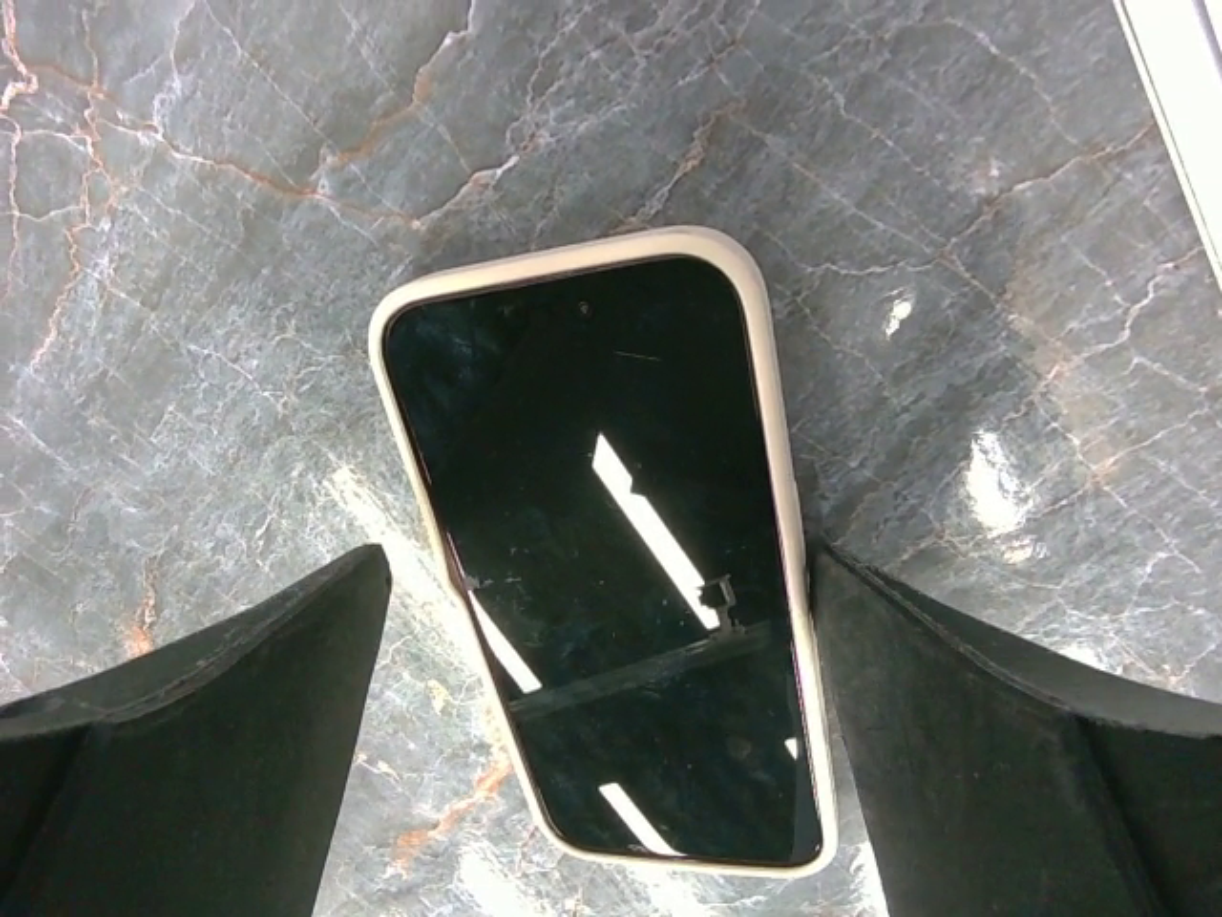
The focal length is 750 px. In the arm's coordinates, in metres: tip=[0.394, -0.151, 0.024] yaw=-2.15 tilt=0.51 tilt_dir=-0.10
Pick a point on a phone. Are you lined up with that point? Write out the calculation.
Phone: pixel (602, 554)
Spot straight below the gripper: (599, 560)
Error right in the picture ~ 0.000 m
Error up in the picture ~ 0.001 m
Picture right, in the arm's axes = (cos(yaw), sin(yaw)) = (cos(-2.15), sin(-2.15)) = (-0.547, -0.837)
Picture up, in the arm's axes = (-sin(yaw), cos(yaw)) = (0.837, -0.547)
Move = error right * picture right + error up * picture up = 0.000 * (-0.547, -0.837) + 0.001 * (0.837, -0.547) = (0.001, -0.001) m
New position = tip + move = (0.394, -0.151) + (0.001, -0.001) = (0.395, -0.152) m
Distance to move = sqrt(0.001**2 + (-0.001)**2) = 0.001 m
Lined up (within 0.02 m)? 0.001 < 0.02, so yes
